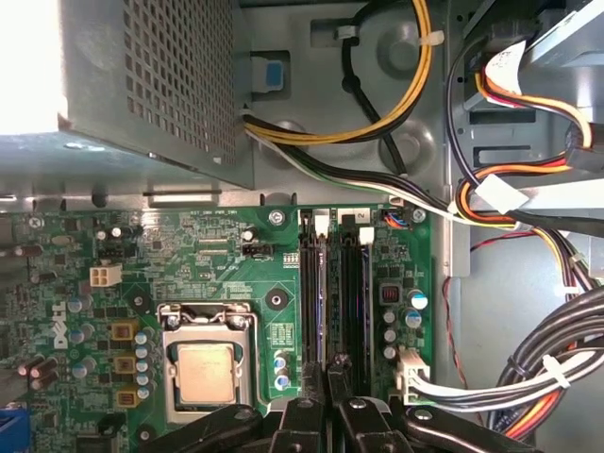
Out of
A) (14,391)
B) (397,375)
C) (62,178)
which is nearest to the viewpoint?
(62,178)

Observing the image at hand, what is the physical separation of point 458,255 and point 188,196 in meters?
0.15

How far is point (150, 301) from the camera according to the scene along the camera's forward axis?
0.20 meters

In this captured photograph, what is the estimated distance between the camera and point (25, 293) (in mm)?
205

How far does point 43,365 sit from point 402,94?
0.24 meters

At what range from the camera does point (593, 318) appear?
13.2 cm

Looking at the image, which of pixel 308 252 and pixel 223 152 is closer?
pixel 223 152

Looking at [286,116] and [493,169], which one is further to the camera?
[286,116]

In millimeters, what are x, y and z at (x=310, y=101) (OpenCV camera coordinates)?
(5, -70, 202)

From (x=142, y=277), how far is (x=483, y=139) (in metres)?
0.19

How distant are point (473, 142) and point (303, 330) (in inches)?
5.10

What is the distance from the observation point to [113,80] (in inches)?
2.67

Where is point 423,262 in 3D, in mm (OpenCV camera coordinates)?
(63, 16, 192)

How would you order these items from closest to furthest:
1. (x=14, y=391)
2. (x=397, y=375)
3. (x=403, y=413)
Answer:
1. (x=403, y=413)
2. (x=397, y=375)
3. (x=14, y=391)

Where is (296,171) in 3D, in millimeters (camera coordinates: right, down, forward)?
(-2, -32, 202)

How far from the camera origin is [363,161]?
0.655 ft

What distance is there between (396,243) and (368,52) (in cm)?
10.2

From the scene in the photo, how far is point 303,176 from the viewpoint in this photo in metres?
0.20

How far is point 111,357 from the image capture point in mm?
203

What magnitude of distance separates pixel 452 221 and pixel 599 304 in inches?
2.97

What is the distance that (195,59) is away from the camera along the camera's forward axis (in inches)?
4.53

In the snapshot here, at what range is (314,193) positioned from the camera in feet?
0.66

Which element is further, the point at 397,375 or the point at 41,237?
the point at 41,237
